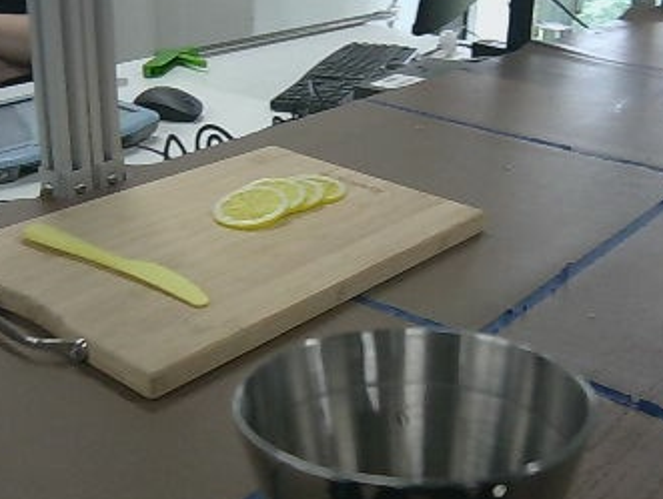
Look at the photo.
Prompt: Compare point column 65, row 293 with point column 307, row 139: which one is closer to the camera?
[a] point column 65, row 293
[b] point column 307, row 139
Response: a

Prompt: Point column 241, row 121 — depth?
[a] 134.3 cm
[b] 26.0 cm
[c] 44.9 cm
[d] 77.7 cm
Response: a

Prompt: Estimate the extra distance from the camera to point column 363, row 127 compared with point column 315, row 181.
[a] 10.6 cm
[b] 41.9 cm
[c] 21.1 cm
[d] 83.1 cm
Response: c

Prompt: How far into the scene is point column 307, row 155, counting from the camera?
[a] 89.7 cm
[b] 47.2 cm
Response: a

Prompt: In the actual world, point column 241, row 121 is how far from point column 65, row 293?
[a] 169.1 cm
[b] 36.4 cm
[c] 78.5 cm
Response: c

